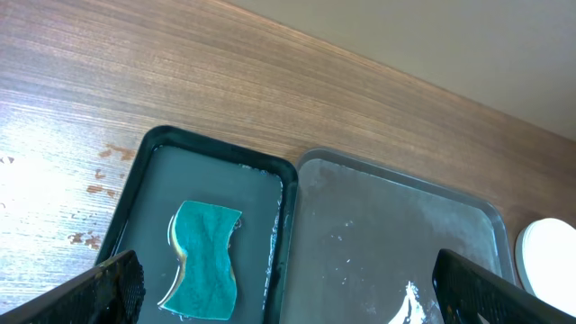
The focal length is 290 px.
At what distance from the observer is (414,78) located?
59.7 centimetres

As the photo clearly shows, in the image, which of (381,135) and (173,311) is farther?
(381,135)

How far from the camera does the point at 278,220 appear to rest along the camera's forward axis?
0.380 metres

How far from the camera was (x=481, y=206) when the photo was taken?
52.0 centimetres

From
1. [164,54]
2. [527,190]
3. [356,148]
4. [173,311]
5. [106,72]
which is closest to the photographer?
[173,311]

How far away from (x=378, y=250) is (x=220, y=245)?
0.753ft

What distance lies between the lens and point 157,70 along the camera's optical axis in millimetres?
403

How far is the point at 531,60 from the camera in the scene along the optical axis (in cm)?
53.2

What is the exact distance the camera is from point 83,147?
33.3cm

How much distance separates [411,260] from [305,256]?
6.75 inches

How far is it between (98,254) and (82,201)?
6.9 centimetres

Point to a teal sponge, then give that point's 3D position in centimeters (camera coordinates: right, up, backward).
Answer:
(206, 261), at (-8.6, -10.3, -30.4)

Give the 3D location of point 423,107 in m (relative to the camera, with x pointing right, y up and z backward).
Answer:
(0.266, 0.109, -0.573)

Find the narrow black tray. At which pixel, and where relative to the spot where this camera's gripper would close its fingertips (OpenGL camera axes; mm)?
(153,148), offset (-161, 50, -254)

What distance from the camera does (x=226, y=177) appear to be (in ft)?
1.234

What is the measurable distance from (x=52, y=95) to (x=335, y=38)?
1.448 ft

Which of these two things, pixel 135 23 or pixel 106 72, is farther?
pixel 135 23

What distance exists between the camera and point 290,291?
354 millimetres

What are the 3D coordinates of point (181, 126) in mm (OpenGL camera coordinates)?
(-141, 48, -384)
